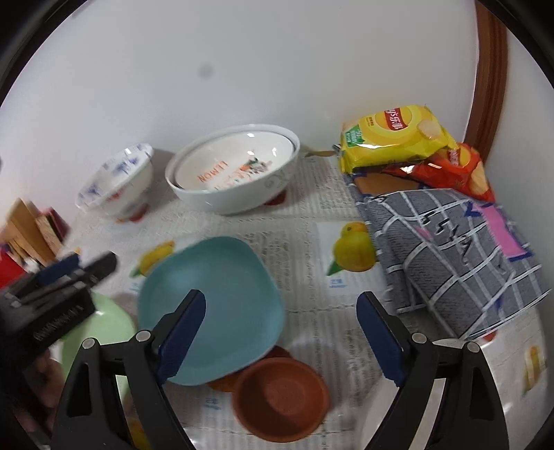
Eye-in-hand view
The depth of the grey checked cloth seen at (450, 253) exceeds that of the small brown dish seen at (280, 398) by 4.4 cm.
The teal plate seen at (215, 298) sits 20.4 cm from the camera.
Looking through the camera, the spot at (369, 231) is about 23.5 cm away.
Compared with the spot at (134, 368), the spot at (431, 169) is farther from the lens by 20.6 cm.
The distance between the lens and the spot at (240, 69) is 26.8 cm.
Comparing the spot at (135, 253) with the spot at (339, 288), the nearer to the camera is the spot at (339, 288).
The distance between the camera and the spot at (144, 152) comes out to 33.1 cm.
